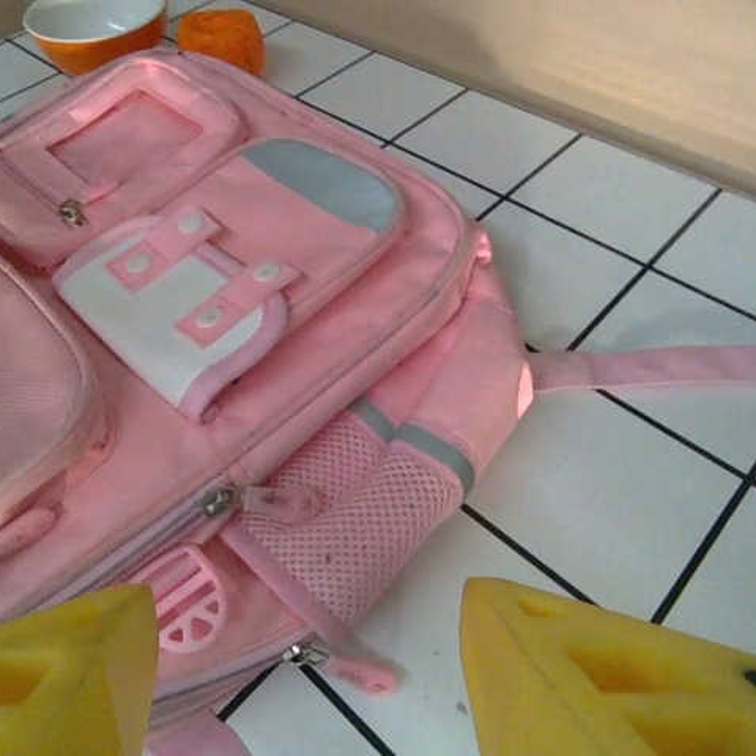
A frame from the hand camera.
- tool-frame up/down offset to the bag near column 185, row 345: down: 30 mm
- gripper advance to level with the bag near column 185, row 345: 174 mm
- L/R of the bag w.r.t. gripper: left
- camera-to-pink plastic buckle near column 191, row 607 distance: 219 mm
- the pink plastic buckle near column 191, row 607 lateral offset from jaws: left: 37 mm
